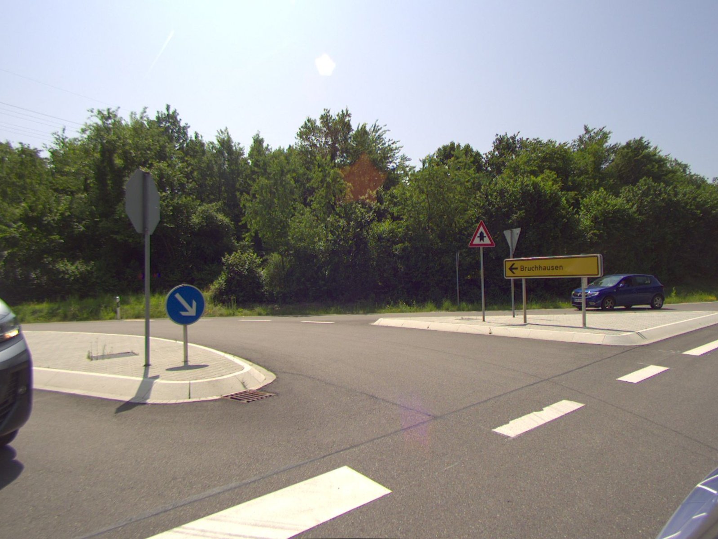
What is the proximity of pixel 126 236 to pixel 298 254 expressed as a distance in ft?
39.0

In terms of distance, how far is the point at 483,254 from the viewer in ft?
89.2

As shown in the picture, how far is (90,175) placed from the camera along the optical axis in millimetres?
29161

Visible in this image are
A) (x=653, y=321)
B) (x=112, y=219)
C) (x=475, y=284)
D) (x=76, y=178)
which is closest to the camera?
(x=653, y=321)

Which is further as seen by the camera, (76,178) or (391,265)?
(76,178)

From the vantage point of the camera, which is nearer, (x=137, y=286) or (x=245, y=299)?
(x=245, y=299)

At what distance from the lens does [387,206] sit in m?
30.4

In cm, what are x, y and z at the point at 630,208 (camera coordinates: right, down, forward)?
(1745, -378, 2880)

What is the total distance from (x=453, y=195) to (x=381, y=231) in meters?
4.85

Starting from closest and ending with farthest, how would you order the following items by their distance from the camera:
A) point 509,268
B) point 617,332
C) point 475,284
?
1. point 617,332
2. point 509,268
3. point 475,284

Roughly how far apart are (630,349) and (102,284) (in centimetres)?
2813

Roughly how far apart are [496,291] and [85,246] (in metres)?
26.4

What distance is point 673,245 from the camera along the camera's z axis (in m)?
31.6

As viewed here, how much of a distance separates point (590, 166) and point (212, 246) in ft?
103

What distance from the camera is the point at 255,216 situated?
23613mm

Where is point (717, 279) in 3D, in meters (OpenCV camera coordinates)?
(27.30, 0.71, 34.27)

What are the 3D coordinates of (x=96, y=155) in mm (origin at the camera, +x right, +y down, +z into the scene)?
(-18833, -7841, 31650)

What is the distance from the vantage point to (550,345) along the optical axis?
8.88m

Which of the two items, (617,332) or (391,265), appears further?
(391,265)

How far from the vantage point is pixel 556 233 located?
27734 mm

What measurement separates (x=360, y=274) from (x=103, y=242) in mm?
18657

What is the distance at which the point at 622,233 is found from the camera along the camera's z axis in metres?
28.9

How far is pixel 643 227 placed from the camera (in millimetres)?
30822
